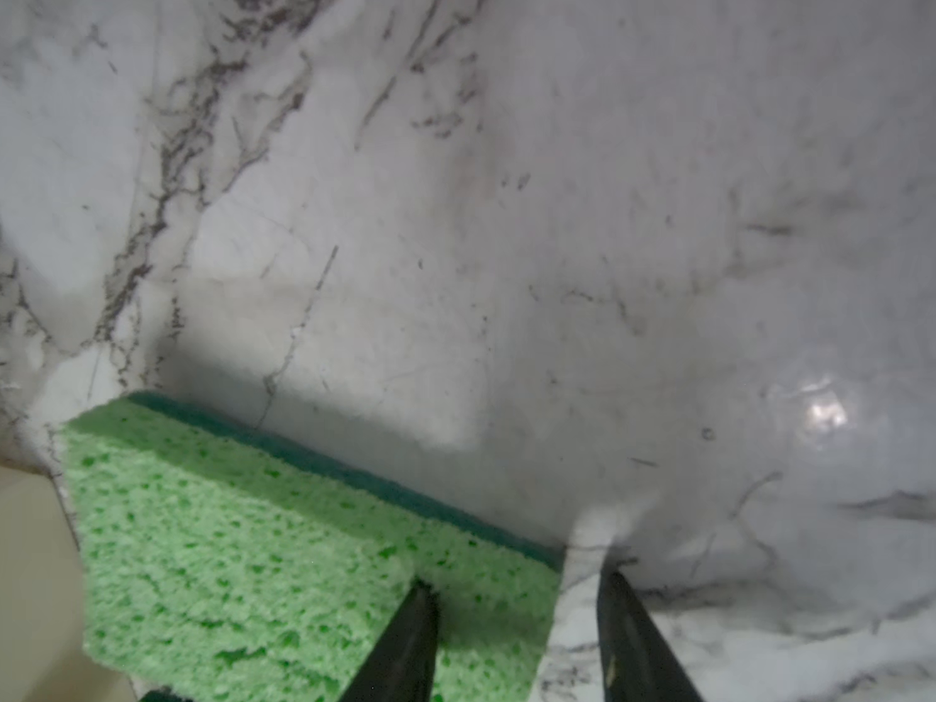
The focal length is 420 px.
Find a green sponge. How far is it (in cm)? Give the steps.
Pixel: (297, 565)
Endpoints: (74, 511), (530, 688)
Apparent size = sqrt((530 - 74)**2 + (688 - 511)**2) = 489 px
True size ~ 11.3 cm
Distance = focal length * true size / apparent size = 420 * 11.3 / 489 = 9.7 cm
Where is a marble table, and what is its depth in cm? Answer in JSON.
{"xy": [818, 413], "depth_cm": 7.0}
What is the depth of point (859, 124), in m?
0.06
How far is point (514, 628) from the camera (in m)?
0.09
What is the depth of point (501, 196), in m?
0.07
